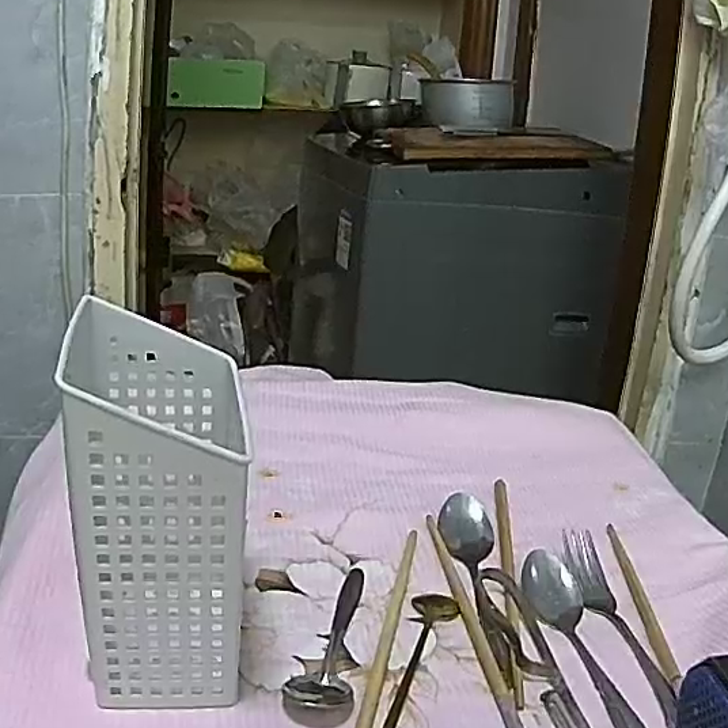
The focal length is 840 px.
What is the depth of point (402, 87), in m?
1.910
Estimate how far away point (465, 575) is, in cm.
50.1
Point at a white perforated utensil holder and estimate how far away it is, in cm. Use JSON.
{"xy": [175, 590], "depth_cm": 35.0}
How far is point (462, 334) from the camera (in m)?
1.398
